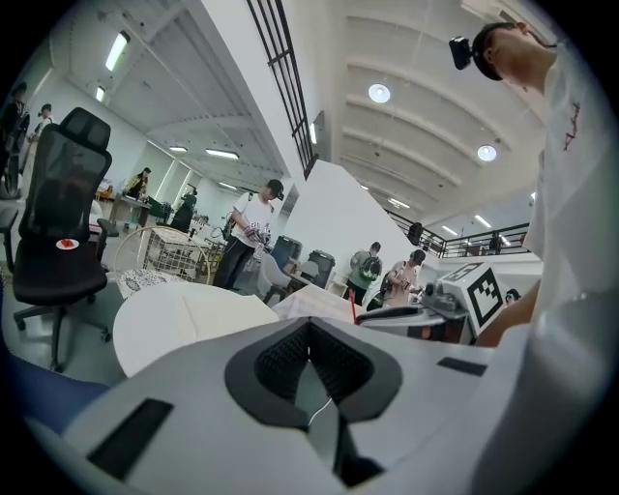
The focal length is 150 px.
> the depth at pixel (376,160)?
5.592 metres.
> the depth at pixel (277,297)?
1.045 metres.
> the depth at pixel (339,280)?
3.434 metres.
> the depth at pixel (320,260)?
3.171 metres.
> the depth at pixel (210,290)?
0.506 metres.
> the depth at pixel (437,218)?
5.962 metres.
